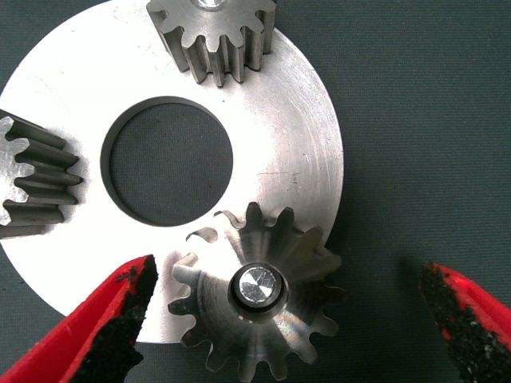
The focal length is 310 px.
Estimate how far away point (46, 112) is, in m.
0.114
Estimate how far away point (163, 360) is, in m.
0.121
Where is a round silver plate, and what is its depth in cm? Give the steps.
Location: (104, 67)
Endpoints: (9, 258), (304, 56)
Apparent size = √((304 − 9)² + (258 − 56)²) = 358 px
Physical size ≈ 13.3 cm
Depth = focal length × physical size ÷ apparent size = 310 × 13.3 ÷ 358 = 11.5 cm
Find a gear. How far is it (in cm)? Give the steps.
Location: (259, 294)
Endpoints: (182, 283), (328, 303)
Apparent size = √((328 − 182)² + (303 − 283)²) = 147 px
Physical size ≈ 4.1 cm
Depth = focal length × physical size ÷ apparent size = 310 × 4.1 ÷ 147 = 8.6 cm
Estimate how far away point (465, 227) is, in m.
0.129
